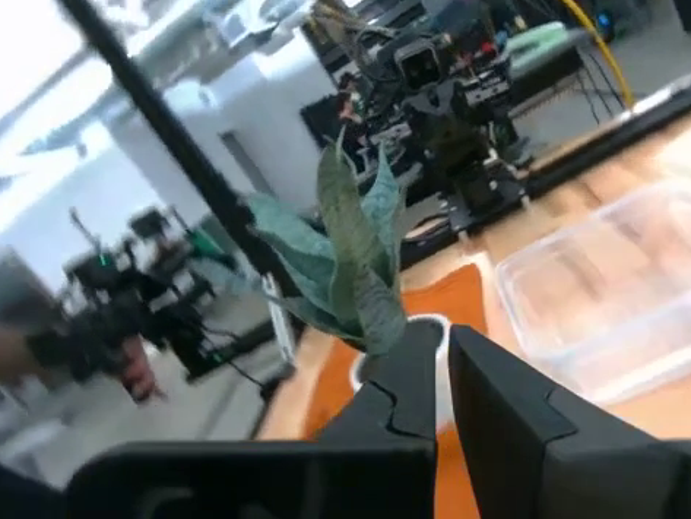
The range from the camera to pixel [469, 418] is 86 mm.
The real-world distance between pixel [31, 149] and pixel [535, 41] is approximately 4481 mm.
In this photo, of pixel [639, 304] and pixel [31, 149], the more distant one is pixel [31, 149].
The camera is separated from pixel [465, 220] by 732 mm.
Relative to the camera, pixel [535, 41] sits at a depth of 959 mm.
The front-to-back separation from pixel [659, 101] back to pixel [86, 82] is 3572 mm.
